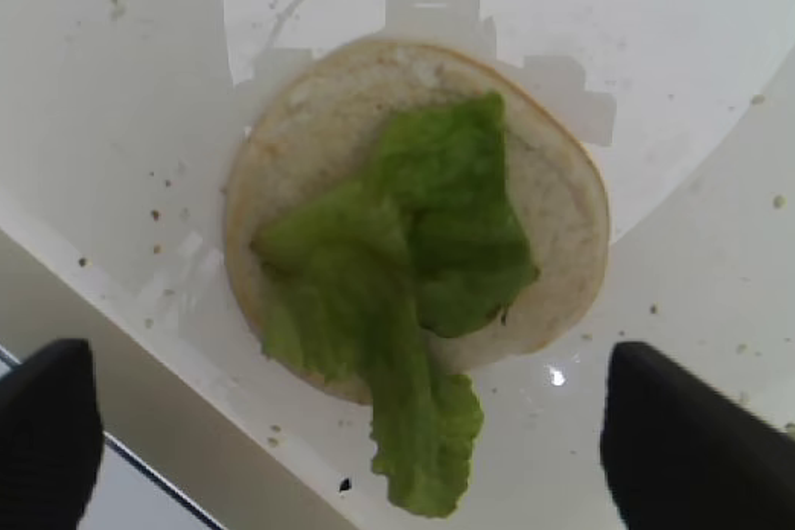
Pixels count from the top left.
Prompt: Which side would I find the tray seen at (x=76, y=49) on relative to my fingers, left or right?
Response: left

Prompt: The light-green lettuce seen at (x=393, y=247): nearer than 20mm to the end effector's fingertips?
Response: no

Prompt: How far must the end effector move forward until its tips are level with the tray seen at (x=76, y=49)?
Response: 3.2in

